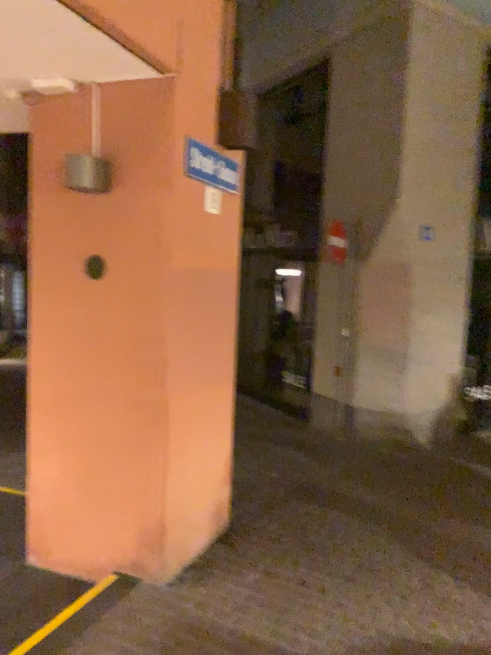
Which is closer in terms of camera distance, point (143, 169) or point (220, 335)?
point (143, 169)

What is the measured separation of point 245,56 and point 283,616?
3253 mm

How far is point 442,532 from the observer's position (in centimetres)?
416

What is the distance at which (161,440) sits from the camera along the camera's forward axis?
9.87 ft

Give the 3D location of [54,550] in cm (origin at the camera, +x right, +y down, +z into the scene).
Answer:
(-116, 140, 333)

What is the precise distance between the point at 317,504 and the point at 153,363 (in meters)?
2.24

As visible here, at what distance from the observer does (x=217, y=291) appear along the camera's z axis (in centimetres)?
336

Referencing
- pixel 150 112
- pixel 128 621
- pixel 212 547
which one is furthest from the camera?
pixel 212 547

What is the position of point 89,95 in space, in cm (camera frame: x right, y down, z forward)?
(-86, -125, 303)

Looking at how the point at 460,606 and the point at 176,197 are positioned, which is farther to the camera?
the point at 460,606

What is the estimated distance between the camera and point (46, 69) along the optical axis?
281 centimetres

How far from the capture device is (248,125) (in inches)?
135

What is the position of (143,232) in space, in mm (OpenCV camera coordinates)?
(-550, -475, 2975)

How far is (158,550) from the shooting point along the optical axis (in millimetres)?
3080

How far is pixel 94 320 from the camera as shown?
10.3 feet

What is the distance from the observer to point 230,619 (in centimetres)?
278

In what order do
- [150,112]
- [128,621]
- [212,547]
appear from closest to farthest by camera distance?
[128,621], [150,112], [212,547]

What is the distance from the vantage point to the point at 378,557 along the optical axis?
12.0ft

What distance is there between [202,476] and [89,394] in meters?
0.85

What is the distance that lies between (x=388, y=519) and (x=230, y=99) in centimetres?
328

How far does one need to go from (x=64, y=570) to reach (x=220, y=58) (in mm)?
3118

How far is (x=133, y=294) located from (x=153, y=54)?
1.21 meters

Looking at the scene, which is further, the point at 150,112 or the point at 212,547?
the point at 212,547
